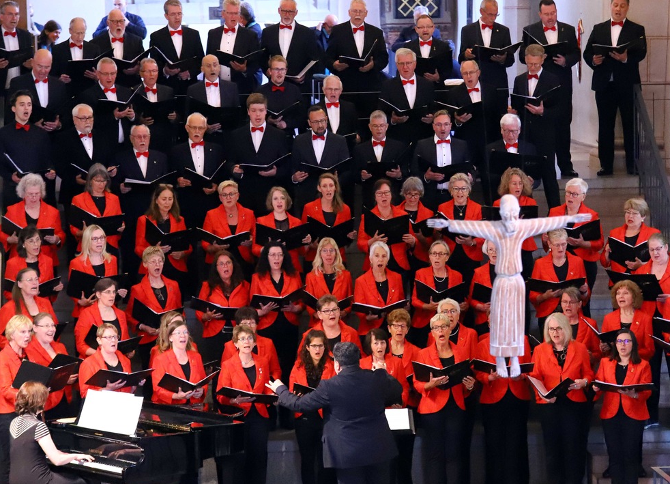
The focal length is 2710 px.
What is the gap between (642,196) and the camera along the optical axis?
21733 mm

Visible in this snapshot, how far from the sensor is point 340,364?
14.9m

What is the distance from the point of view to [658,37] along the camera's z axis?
23.1 metres

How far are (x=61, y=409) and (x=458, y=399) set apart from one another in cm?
260

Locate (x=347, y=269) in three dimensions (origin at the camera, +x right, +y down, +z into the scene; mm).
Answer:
(93, 200, 19874)

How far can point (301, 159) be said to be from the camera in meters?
19.5

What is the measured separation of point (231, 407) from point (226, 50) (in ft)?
15.5

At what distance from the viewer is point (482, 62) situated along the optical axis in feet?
72.1

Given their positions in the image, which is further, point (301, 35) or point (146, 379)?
point (301, 35)

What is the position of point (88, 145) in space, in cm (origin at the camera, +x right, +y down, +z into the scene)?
(-178, -70, 1962)

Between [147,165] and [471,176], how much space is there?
2.40 m

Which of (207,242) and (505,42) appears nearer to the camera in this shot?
(207,242)

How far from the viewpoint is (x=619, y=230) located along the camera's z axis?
62.3 ft

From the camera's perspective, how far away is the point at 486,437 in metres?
18.1

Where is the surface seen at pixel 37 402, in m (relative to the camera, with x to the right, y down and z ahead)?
(-1.62, 0.87, 14.74)

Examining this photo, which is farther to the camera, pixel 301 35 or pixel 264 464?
pixel 301 35

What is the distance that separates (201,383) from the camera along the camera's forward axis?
1689 cm

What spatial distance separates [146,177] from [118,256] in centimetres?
63

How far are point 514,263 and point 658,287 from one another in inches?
303

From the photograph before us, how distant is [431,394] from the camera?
17.7 metres

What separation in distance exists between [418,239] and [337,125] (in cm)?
157
